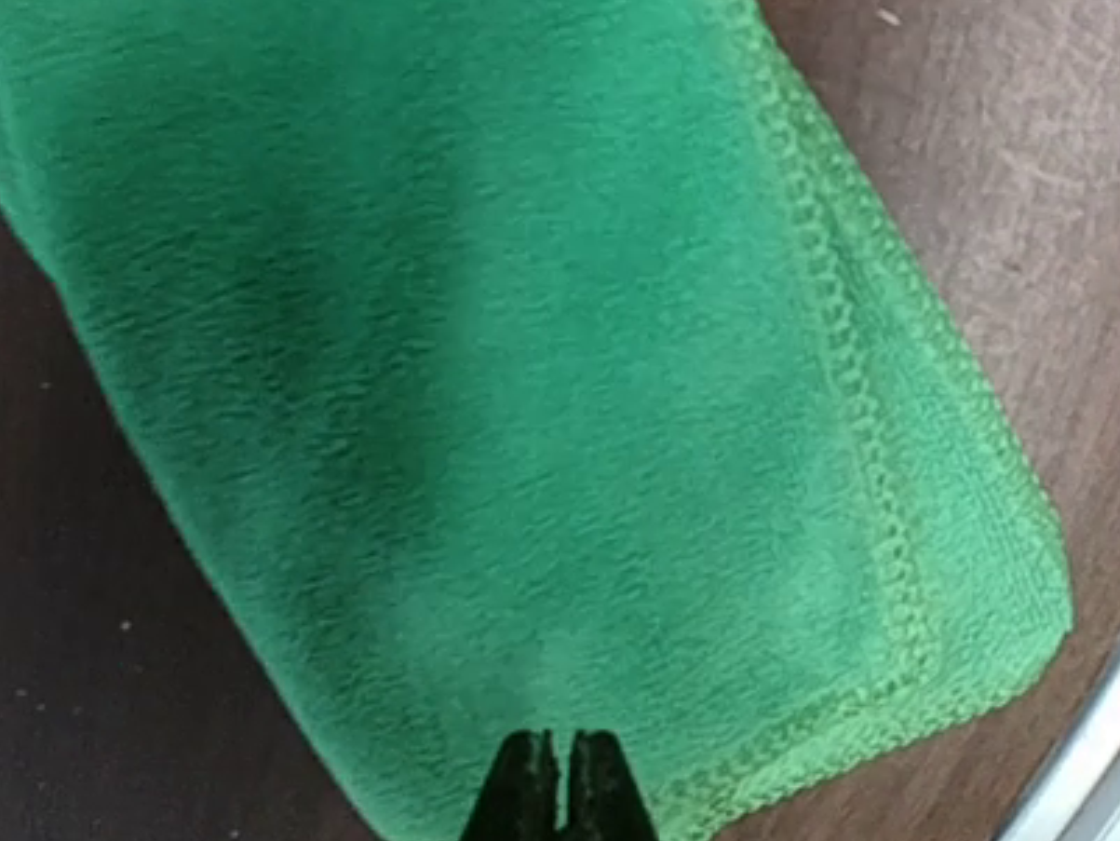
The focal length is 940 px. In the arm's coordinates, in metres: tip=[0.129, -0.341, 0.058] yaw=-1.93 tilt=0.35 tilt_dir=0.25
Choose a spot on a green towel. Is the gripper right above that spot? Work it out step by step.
Green towel: at (554, 400)
Going straight down, the gripper lands at: (610, 628)
Offset right in the image: about -0.009 m
Offset up in the image: about 0.033 m
Image right, in the arm's axes = (cos(yaw), sin(yaw)) = (cos(-1.93), sin(-1.93)) = (-0.352, -0.936)
Image up, in the arm's axes = (-sin(yaw), cos(yaw)) = (0.936, -0.352)
Move = offset right * image right + offset up * image up = -0.009 * (-0.352, -0.936) + 0.033 * (0.936, -0.352) = (0.034, -0.003) m
Goal = tip + move = (0.129, -0.341) + (0.034, -0.003) = (0.163, -0.344) m
Length of the move = sqrt(0.034^2 + (-0.003)^2) = 0.034 m
Lined up (within 0.02 m)? 0.034 >= 0.02, so no
